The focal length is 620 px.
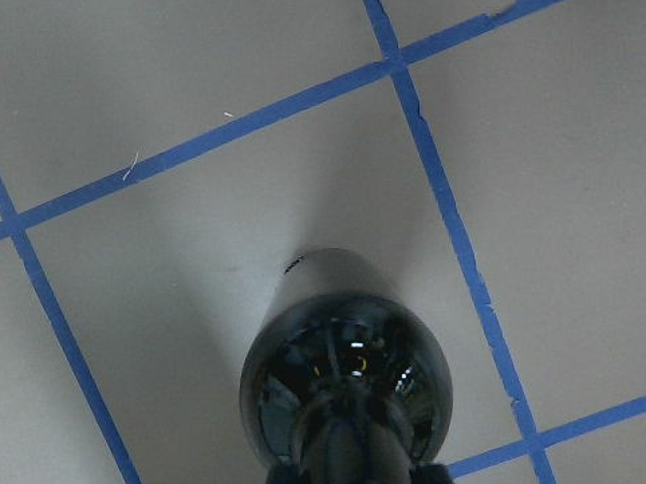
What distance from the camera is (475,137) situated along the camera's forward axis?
35.0 centimetres

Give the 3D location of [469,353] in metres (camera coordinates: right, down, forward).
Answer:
(0.087, 0.066, 0.365)

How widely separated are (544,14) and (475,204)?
0.353 ft

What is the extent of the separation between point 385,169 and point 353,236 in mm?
42

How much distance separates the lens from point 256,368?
205 mm

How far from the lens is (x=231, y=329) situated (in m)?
0.368

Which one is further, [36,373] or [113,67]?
[36,373]

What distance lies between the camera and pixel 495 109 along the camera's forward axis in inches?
13.68

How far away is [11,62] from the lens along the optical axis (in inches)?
13.94

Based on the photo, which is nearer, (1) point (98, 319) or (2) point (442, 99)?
(2) point (442, 99)

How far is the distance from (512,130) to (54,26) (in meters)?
0.263

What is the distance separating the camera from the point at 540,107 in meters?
0.346

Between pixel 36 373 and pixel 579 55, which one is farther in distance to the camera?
pixel 36 373

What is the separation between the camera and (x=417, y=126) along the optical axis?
35.0 cm

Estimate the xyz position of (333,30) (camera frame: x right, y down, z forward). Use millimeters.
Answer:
(5, -116, 346)

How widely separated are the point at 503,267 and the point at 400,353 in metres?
0.181

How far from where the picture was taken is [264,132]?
0.353 m

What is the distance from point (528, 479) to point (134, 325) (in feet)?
0.843

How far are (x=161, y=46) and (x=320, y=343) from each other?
22.9 centimetres

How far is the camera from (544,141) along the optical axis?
349 mm

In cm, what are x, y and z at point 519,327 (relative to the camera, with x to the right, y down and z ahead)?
(11.5, 5.0, 36.2)
